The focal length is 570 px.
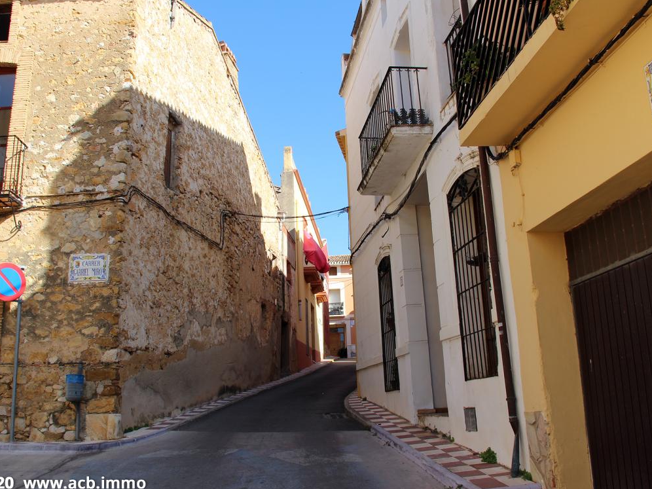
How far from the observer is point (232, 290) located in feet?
48.6

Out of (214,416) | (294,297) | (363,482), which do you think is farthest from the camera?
(294,297)

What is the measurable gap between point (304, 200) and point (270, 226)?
37.3 ft

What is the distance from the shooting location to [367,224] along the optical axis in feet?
41.8

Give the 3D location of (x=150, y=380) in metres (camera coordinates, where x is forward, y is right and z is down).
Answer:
(9.62, -2.96, 2.30)

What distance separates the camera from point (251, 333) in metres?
16.6

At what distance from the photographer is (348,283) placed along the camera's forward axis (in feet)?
152

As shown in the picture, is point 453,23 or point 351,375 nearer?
point 453,23

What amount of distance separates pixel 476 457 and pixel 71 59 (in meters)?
8.97

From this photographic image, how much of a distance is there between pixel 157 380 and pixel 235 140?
8436 millimetres

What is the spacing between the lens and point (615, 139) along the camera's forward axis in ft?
13.1

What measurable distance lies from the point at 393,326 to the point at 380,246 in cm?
164

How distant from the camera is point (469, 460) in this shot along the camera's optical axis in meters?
6.15

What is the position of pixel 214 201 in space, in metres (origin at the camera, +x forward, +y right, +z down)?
(13.73, -2.68, -1.04)

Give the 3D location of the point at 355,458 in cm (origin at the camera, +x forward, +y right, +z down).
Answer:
(683, 35, 255)

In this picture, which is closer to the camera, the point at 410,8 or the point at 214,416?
the point at 410,8

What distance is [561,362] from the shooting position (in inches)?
202

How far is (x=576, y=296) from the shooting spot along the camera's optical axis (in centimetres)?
519

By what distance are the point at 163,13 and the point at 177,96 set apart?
62.4 inches

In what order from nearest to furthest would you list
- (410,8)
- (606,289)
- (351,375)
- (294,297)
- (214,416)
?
(606,289)
(410,8)
(214,416)
(351,375)
(294,297)

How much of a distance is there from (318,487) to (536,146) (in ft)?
12.4

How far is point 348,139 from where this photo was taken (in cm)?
1448

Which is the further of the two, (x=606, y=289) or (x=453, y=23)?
(x=453, y=23)
